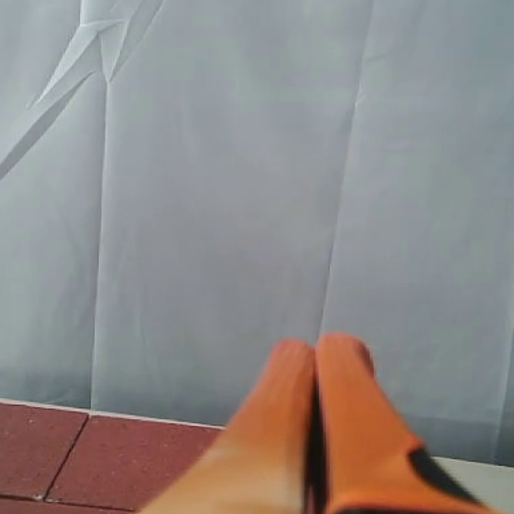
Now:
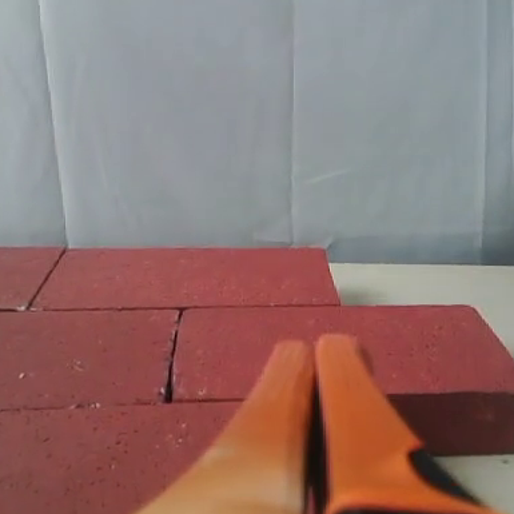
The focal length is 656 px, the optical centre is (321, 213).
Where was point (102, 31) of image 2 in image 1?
[155, 198]
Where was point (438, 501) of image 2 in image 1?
on the gripper
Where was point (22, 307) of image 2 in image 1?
[39, 496]
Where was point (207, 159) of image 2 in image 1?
[237, 323]
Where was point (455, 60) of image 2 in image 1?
[489, 260]
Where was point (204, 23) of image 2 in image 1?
[252, 201]
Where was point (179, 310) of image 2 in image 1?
out of view
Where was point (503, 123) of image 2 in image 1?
out of view
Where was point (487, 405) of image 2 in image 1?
out of view
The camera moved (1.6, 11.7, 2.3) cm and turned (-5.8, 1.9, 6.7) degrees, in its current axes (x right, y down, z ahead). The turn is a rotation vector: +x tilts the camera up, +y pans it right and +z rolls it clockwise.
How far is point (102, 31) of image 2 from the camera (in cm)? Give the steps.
In image 1: (155, 198)
Lens distortion: small
With the camera's turn undone = (155, 198) rotated by (5.8, -1.9, -6.7) degrees = (126, 152)
Parallax in y = 152 - 31 = 121 px
Pixels from centre = 152 - 213 = -61 px
Depth = (focal length * move down - pixels from centre * move ahead) / parallax = (656 * 11.7 - (-61) * 2.3) / 121 = (7675.2 - (-140.3)) / 121 = 7815.5 / 121 = 64.6 cm
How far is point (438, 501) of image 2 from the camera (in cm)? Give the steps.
In image 1: it moves with the camera, so can't triangulate
Depth ≈ 7.0 cm
